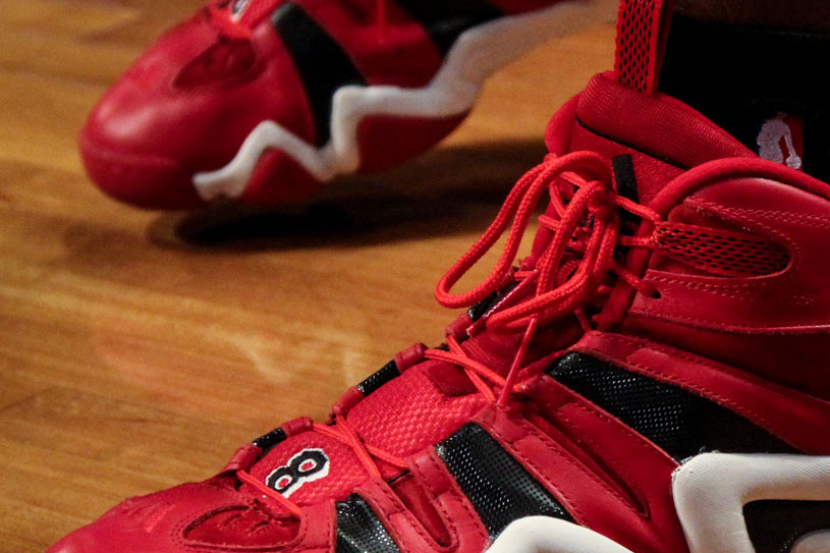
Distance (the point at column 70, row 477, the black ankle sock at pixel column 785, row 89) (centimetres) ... 31.7
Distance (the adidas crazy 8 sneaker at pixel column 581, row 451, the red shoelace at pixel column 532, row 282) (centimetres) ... 5.8
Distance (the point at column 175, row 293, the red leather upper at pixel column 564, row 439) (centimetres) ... 39.1
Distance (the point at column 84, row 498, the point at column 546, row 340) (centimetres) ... 21.5
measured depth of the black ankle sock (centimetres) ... 71.7
